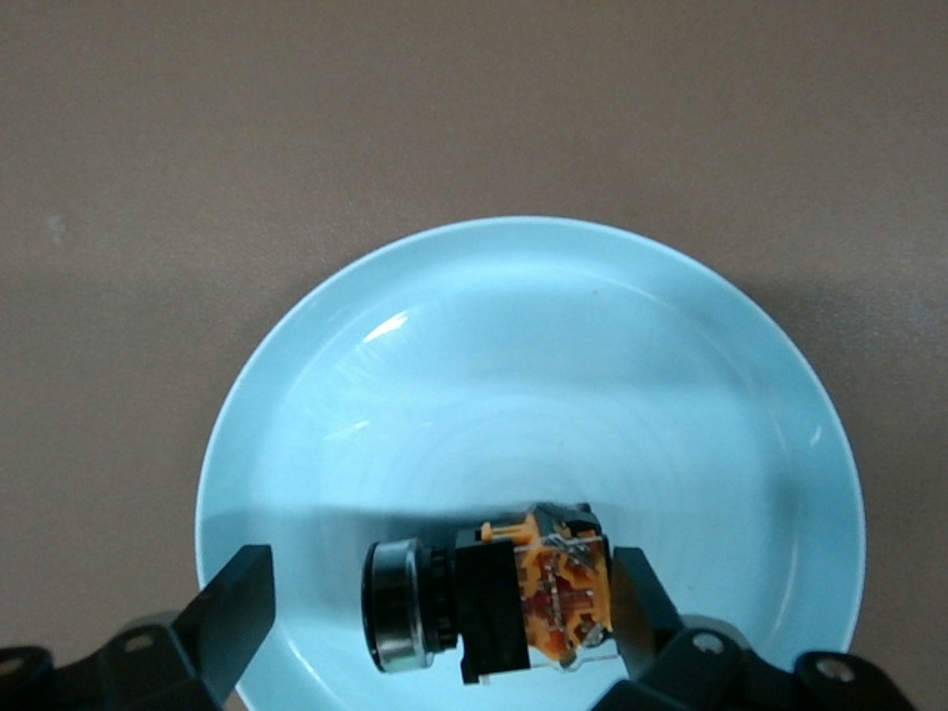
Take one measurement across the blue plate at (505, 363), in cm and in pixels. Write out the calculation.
Actual size ≈ 17.7 cm
Edges: (203, 467), (852, 459)
Size in the image = √((852 − 203)² + (467 − 459)²) = 649 px
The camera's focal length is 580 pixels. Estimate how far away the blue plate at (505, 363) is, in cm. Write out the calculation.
Distance from the camera = focal length × actual size ÷ size in the image = 580 × 17.7 ÷ 649 = 15.8 cm
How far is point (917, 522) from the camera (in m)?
0.172
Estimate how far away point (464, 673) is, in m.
0.151
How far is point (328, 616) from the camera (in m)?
0.175
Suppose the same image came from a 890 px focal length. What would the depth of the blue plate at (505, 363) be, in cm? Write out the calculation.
Distance from the camera = focal length × actual size ÷ size in the image = 890 × 17.7 ÷ 649 = 24.3 cm
